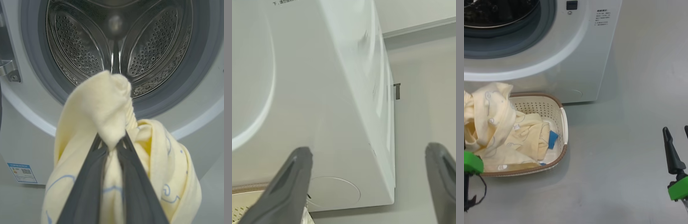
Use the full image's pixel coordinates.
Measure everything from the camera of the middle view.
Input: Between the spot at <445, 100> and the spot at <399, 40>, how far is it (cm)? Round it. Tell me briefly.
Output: A string stretched from the spot at <399, 40> to the spot at <445, 100> would measure 44 cm.
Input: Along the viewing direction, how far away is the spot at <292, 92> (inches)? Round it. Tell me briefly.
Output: From where the picture was taken, the spot at <292, 92> is about 16 in away.
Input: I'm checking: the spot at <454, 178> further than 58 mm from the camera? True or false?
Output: true
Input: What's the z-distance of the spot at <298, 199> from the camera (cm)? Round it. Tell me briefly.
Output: From where the picture was taken, the spot at <298, 199> is about 9 cm away.
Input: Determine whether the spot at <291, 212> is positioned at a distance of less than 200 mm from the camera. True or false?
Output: true
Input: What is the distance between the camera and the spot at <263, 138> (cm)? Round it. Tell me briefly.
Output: Seen from the camera, the spot at <263, 138> lies at a depth of 46 cm.
